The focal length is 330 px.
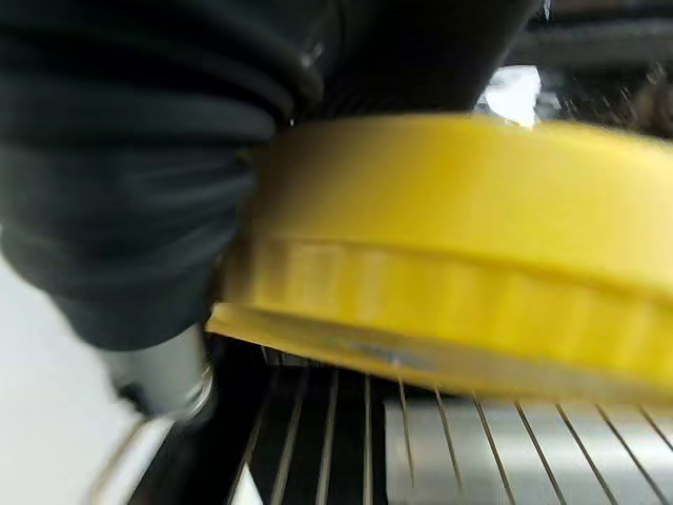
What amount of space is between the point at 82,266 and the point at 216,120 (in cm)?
3.6

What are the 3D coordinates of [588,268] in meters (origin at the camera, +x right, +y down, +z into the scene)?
(0.052, 0.000, 0.063)

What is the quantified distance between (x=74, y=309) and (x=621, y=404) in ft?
0.63

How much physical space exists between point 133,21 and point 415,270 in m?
0.06

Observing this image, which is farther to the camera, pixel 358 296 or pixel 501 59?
pixel 501 59

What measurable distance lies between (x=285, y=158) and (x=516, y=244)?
0.05 meters

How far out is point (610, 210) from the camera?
63 mm

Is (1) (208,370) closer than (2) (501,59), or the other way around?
(1) (208,370)

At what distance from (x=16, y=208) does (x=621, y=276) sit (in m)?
0.11

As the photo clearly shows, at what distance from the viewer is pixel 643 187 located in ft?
0.20

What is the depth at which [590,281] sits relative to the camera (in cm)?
6.4

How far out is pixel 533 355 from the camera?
0.217ft

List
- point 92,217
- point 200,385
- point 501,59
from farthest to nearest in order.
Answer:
point 501,59 > point 200,385 > point 92,217

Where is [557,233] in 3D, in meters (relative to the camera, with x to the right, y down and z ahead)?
(0.047, -0.007, 0.065)

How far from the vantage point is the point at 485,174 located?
0.07 m

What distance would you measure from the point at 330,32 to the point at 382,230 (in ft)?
0.12

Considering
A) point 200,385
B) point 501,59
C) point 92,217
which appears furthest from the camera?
point 501,59

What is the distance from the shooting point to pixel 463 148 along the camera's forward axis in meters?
0.07

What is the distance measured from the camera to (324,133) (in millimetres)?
73

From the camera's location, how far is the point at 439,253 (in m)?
0.07

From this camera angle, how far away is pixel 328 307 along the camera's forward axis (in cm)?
7.0

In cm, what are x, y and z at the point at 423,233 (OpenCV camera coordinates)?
(2.1, -0.8, 6.7)

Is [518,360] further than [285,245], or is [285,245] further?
[518,360]
